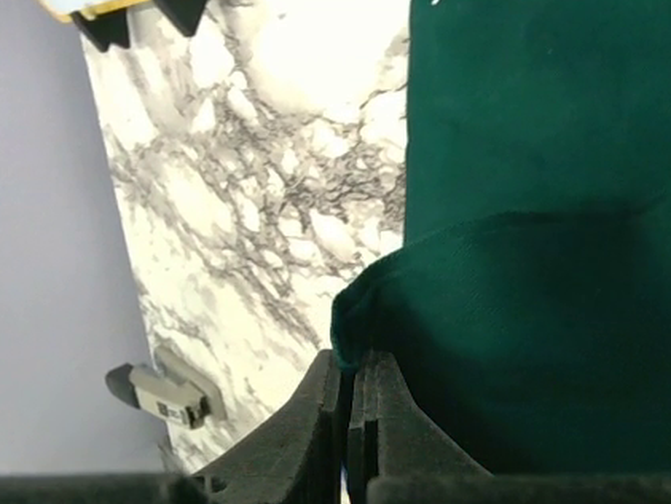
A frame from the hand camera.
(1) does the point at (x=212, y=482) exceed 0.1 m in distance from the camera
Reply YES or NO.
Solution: NO
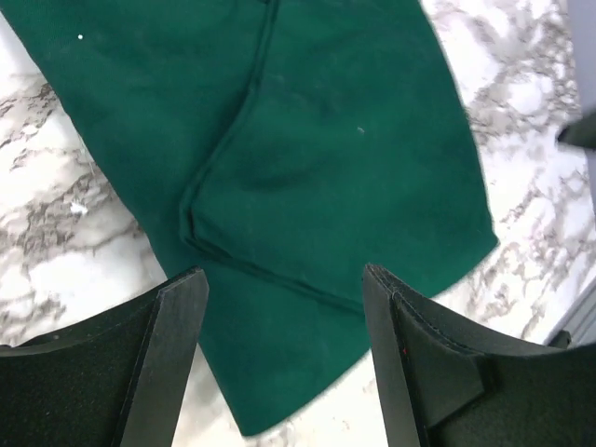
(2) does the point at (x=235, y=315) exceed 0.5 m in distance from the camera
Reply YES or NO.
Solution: NO
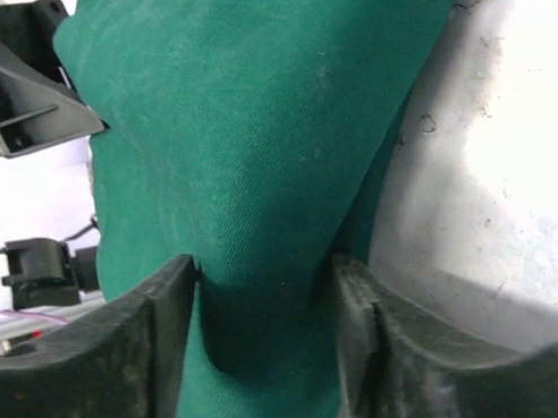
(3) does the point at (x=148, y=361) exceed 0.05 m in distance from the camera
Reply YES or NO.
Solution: YES
